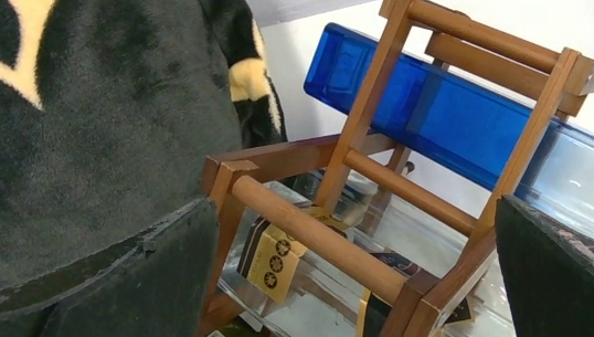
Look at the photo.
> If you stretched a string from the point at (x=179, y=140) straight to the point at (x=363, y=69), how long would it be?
Around 14.1 centimeters, point to point.
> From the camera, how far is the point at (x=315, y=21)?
Roughly 64.6 centimeters.
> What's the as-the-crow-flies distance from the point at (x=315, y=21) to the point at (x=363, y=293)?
Roughly 48.6 centimeters in a straight line.
